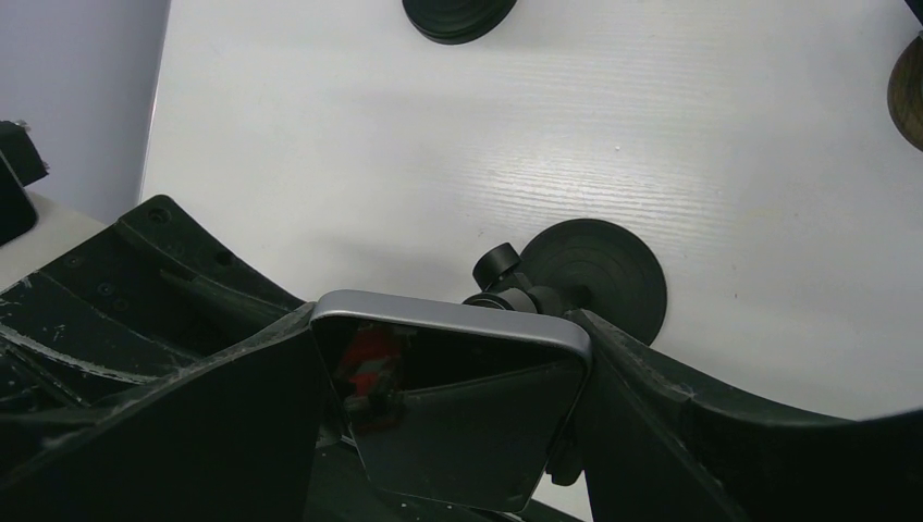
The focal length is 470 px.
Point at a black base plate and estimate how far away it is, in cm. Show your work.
Location: (588, 255)
Edges: (538, 235), (666, 302)
Apparent span = √((666 − 538)² + (302 − 235)²) = 144 px
Actual span ≈ 10.1 cm
Distance from the camera = focal length × actual span / apparent span = 470 × 10.1 / 144 = 33.0 cm
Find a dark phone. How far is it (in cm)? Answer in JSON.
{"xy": [24, 209], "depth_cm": 18.0}
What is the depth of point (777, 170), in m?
0.302
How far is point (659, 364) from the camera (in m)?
0.095
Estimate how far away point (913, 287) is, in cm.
27.3
